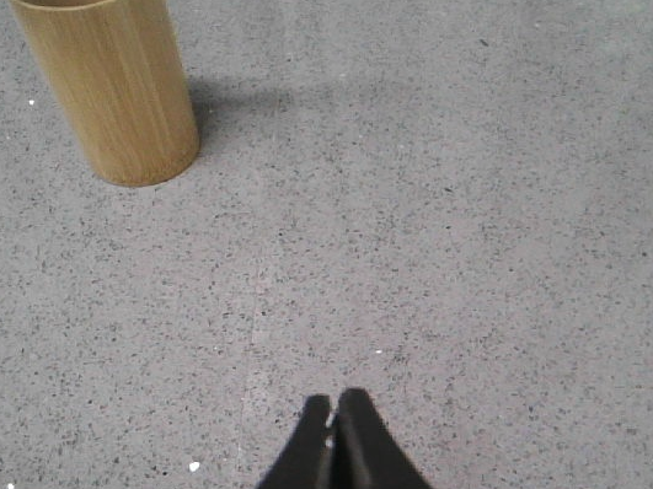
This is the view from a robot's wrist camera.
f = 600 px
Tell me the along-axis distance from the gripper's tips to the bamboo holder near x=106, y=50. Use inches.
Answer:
About 9.8 in.
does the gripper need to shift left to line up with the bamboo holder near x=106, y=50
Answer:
Yes.
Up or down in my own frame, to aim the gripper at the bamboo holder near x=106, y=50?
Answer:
Up.
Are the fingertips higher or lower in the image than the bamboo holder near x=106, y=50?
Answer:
Lower.
